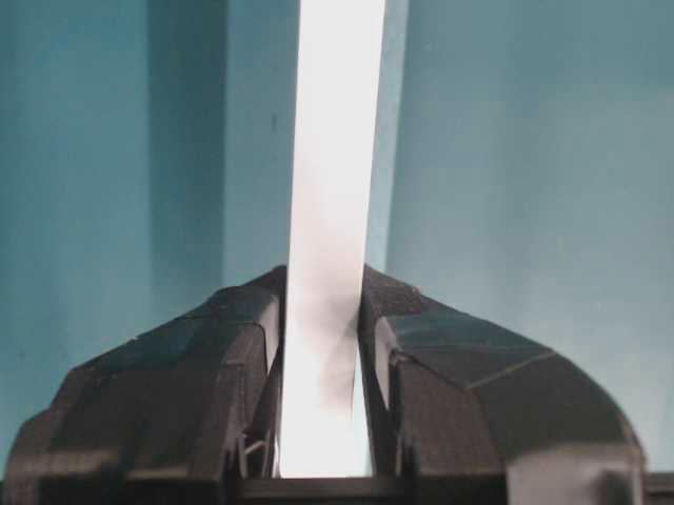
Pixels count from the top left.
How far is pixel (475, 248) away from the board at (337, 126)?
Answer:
Approx. 0.202 meters.
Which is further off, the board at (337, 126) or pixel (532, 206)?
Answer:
Pixel (532, 206).
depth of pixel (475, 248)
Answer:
Approx. 0.316 meters.
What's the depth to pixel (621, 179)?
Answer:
Approx. 0.307 meters.
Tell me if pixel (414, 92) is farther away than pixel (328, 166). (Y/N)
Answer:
Y.
